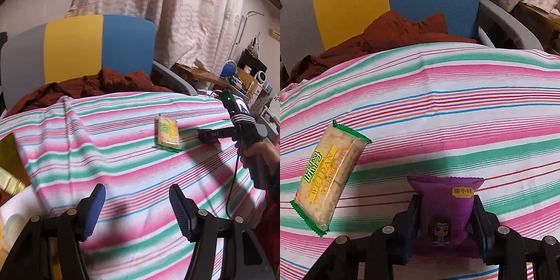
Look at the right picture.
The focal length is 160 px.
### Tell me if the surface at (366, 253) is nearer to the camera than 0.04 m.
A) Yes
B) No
B)

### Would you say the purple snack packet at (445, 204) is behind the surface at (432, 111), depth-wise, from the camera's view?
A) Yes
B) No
B)

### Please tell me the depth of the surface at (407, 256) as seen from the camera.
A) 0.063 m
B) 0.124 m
A)

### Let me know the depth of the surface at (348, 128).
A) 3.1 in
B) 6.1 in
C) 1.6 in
B)

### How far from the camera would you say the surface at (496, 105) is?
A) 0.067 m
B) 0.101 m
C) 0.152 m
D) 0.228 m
C)

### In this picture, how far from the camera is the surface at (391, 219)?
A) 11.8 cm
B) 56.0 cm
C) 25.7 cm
A)

